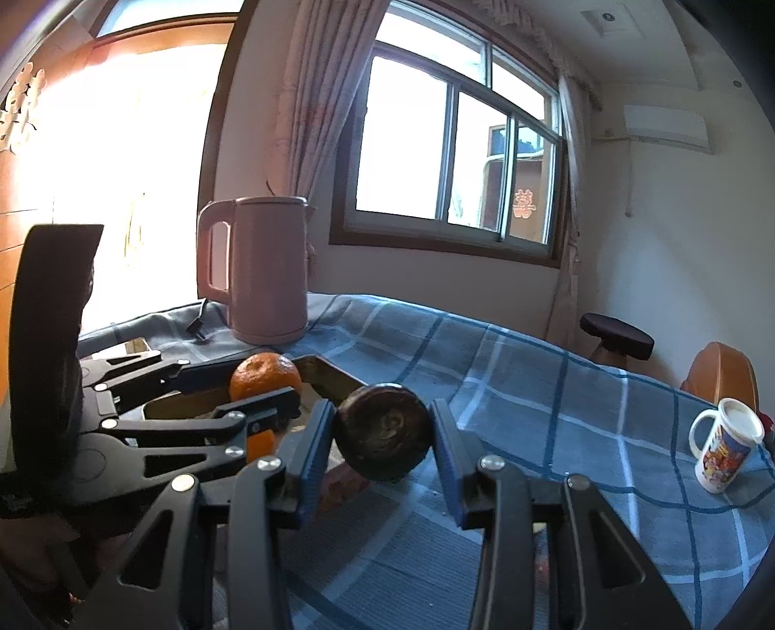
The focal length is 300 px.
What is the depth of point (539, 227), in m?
1.993
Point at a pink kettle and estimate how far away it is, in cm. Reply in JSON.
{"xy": [265, 296], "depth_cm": 43.1}
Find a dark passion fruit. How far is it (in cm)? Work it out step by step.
Position in the image: (383, 429)
Opposite edges: (350, 394), (415, 466)
Span in the image = √((415 - 350)² + (466 - 394)²) = 97 px
Real span ≈ 3.8 cm
Depth = focal length · real span / span in the image = 300 · 3.8 / 97 = 11.8 cm
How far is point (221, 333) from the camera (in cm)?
46.0
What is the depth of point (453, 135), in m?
1.322
